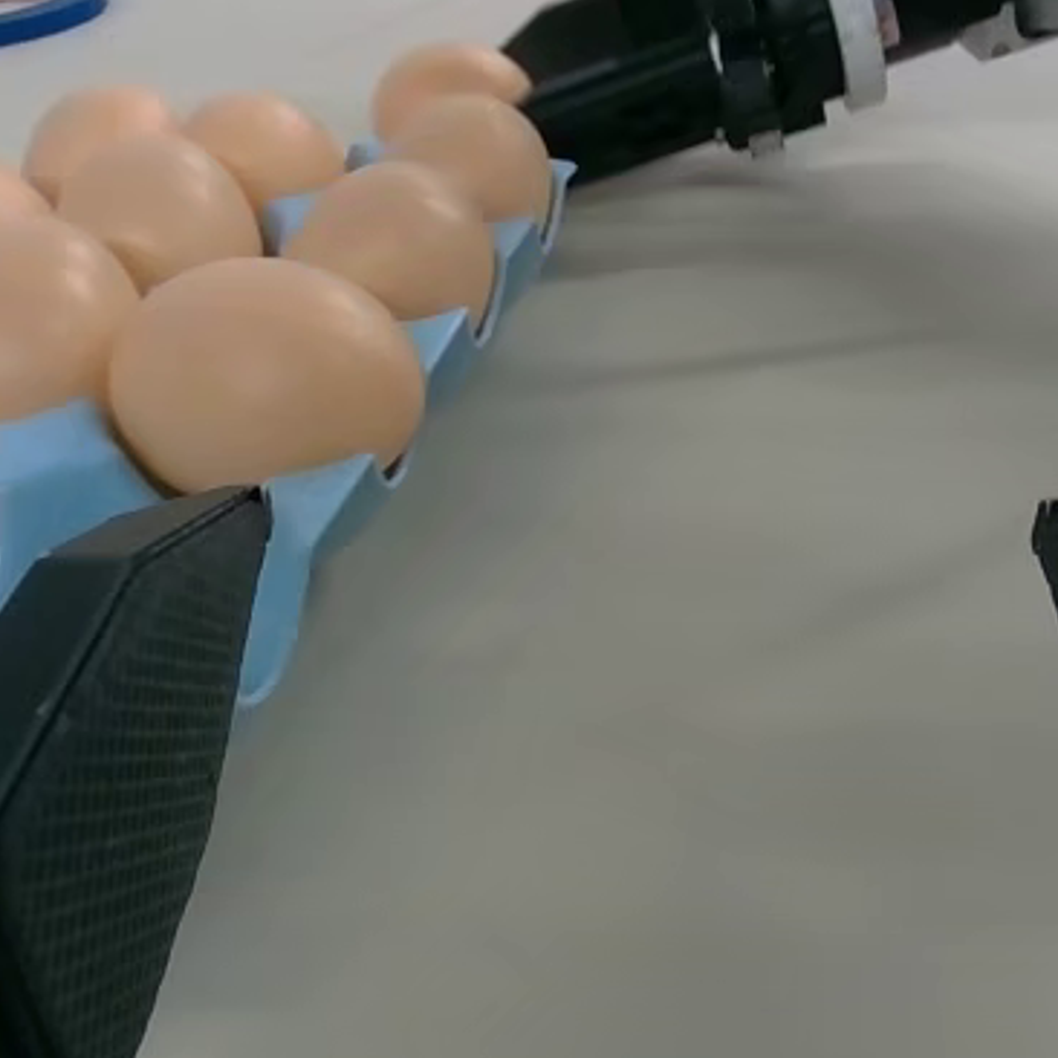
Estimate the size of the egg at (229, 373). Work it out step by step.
Real size ≈ 5.0 cm
Opposite edges: (111, 390), (412, 348)
Size in pixels = sqrt((412 - 111)^2 + (390 - 348)^2) = 304 px
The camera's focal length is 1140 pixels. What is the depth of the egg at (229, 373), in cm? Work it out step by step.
Depth = focal length * real size / size in pixels = 1140 * 5.0 / 304 = 18.8 cm
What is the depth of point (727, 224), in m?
0.324
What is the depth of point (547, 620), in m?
0.200
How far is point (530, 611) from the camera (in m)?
0.202
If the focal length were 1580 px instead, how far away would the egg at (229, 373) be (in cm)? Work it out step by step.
Depth = focal length * real size / size in pixels = 1580 * 5.0 / 304 = 26.0 cm
